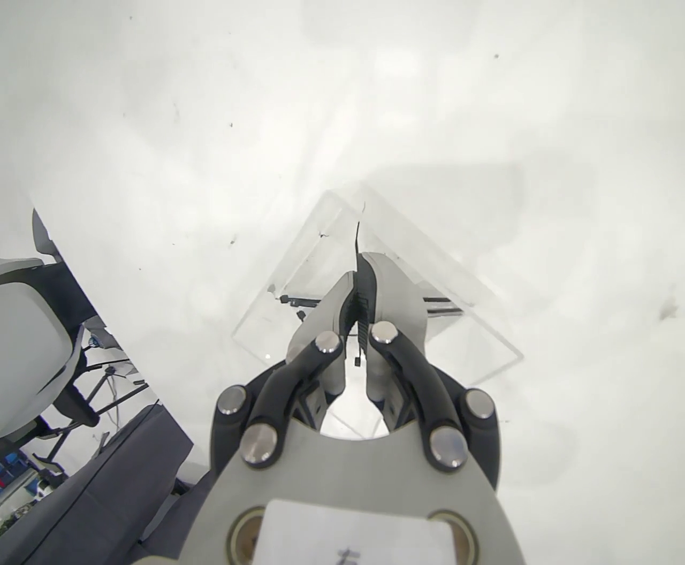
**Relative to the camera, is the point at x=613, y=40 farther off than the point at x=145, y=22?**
Nope.

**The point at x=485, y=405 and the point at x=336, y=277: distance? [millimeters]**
86 mm.

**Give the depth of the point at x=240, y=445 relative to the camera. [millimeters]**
56 mm.

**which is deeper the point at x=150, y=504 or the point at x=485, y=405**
The point at x=150, y=504.

